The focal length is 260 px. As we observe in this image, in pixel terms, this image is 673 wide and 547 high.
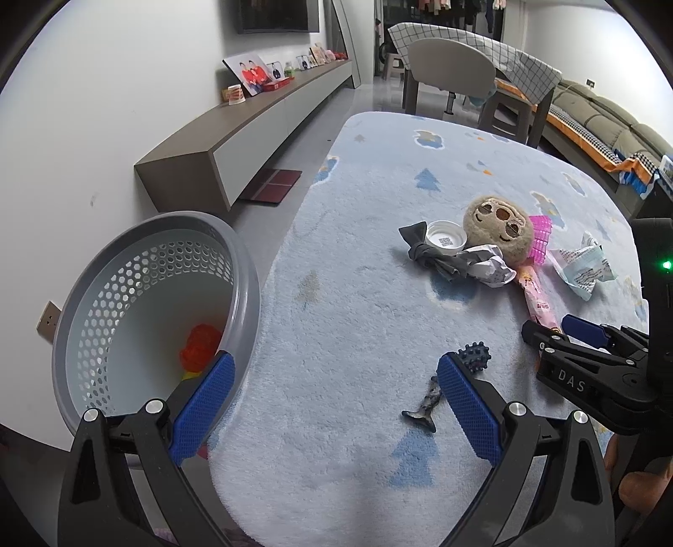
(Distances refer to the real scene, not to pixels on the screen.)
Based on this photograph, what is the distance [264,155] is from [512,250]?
0.878 metres

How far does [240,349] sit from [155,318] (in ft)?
0.828

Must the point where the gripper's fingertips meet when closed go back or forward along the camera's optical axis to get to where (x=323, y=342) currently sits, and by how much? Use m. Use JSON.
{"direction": "forward", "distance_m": 0.047}

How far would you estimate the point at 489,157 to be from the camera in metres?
0.363

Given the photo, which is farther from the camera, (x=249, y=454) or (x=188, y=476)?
(x=188, y=476)

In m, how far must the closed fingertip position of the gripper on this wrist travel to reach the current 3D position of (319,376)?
0.044

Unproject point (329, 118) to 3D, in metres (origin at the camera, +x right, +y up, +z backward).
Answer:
(-0.056, 1.208, -1.642)

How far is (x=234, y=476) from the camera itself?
0.119 metres

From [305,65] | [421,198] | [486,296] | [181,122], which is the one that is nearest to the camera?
[486,296]

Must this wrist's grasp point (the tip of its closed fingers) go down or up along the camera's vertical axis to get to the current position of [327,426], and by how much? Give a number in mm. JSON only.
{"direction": "down", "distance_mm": 55}

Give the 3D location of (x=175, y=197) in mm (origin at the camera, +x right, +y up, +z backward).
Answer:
(-495, 256, -651)

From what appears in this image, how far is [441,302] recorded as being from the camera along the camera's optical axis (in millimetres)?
195

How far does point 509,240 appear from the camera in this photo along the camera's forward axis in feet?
0.608

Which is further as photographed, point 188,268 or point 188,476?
point 188,476

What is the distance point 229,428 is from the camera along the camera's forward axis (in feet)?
0.456

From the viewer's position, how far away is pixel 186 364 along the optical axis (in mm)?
331

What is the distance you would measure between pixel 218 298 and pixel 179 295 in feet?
0.201

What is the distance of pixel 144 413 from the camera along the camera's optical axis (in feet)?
0.185

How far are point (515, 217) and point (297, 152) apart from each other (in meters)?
1.300

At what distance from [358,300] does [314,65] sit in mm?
2184

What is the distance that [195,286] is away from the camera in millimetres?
315

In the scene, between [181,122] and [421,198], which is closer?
[421,198]

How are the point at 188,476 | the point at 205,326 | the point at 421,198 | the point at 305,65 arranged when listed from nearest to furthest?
the point at 421,198, the point at 205,326, the point at 188,476, the point at 305,65

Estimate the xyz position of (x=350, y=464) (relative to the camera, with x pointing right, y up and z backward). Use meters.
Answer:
(0.008, -0.110, -0.127)

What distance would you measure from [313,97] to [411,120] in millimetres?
1066

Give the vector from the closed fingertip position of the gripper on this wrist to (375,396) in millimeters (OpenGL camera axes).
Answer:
(25, -39, -23)

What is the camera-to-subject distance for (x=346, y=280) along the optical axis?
0.686 feet
